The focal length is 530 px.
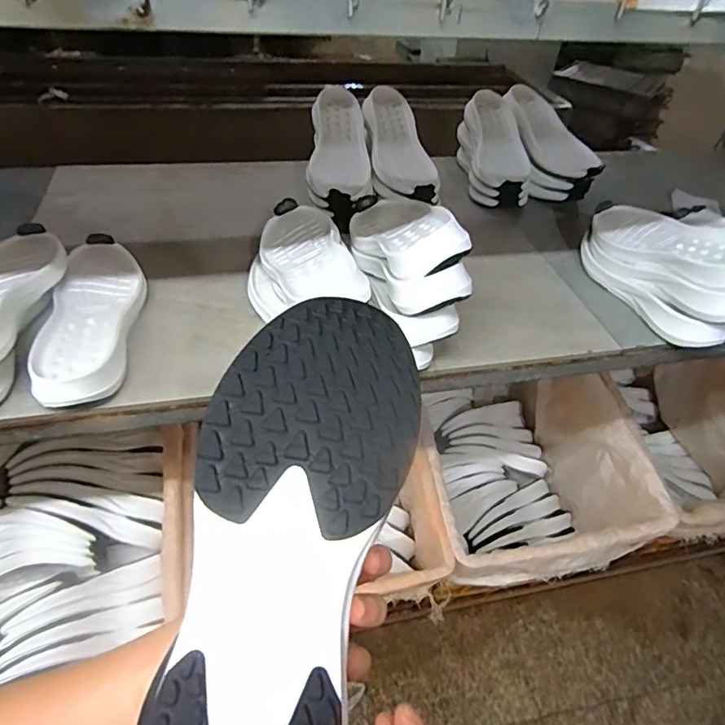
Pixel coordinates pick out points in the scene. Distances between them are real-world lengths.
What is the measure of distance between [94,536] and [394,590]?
0.542m

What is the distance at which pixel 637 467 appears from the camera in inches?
43.69

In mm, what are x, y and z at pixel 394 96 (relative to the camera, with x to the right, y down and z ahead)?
(61, -508, 1005)

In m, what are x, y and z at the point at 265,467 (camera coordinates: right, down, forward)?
(-0.049, 0.053, 0.266)

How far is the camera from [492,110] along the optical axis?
3.386 ft

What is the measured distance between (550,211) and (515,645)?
3.471ft

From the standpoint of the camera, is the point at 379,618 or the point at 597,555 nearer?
the point at 379,618

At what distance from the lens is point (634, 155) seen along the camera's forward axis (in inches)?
47.58

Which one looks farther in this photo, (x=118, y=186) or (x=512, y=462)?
(x=512, y=462)

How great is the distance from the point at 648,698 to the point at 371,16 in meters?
1.543

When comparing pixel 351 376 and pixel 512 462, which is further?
pixel 512 462

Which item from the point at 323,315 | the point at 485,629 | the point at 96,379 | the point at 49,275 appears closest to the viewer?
the point at 323,315

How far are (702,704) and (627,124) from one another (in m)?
2.084

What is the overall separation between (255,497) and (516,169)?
0.864 m

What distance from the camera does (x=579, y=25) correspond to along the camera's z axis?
406mm

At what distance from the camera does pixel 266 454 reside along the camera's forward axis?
0.879 feet

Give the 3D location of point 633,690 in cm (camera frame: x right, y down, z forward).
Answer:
(65.7, 79.6, 127.7)

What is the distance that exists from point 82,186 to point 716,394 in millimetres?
1610

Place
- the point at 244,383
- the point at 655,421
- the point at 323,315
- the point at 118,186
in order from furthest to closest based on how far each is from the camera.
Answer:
the point at 655,421 → the point at 118,186 → the point at 323,315 → the point at 244,383

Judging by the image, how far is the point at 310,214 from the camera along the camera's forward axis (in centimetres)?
74.3

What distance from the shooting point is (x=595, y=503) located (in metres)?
1.239

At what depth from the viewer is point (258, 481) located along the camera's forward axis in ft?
0.866

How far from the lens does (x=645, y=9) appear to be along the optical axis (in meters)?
0.406
